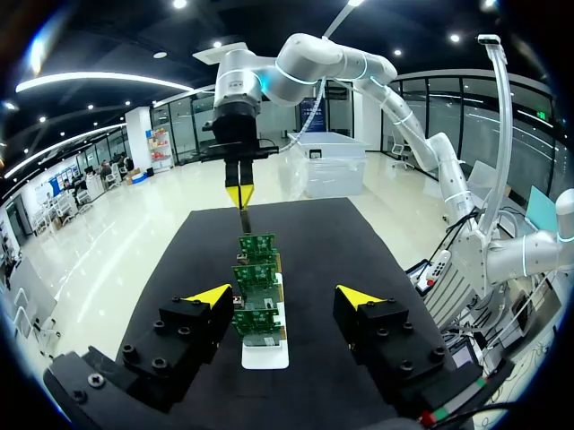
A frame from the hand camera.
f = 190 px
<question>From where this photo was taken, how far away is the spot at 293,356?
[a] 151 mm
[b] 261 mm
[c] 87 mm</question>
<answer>b</answer>
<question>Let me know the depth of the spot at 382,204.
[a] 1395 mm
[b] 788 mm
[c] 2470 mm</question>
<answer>c</answer>
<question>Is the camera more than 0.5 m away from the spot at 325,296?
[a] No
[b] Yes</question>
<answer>a</answer>
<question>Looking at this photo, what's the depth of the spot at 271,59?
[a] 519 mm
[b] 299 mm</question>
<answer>b</answer>
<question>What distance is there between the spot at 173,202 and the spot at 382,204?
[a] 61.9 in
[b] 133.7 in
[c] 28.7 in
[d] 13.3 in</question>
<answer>b</answer>
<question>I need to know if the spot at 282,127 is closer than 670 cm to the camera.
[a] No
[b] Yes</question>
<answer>b</answer>
